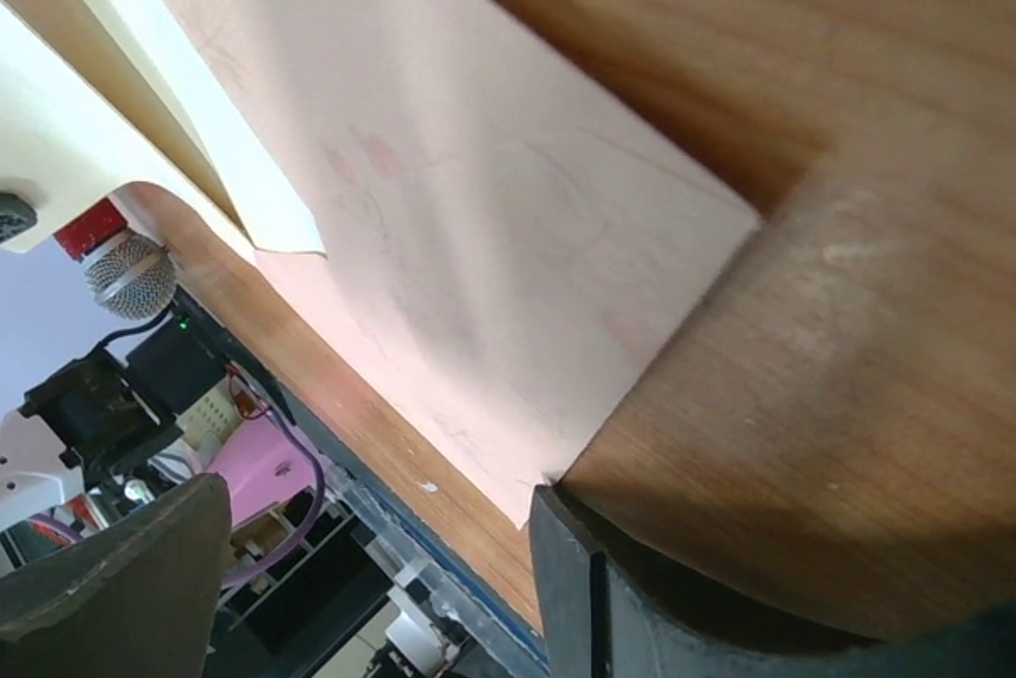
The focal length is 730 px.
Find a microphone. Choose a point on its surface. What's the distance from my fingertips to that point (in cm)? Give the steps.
Where the fingertips would meet: at (378, 490), depth ≈ 14.9 cm
Microphone: at (127, 263), depth ≈ 41.6 cm
Forward = object depth − fingertip depth = 41.6 − 14.9 = 26.7 cm
Right of the fingertips ≈ -15.5 cm
Down from the fingertips ≈ -9.8 cm
Distance = √(forward² + right² + down²) = √(26.7² + (-15.5)² + (-9.8)²) = 32.4 cm
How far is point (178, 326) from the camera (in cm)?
55.7
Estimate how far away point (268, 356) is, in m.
0.421
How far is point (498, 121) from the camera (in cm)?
6.7
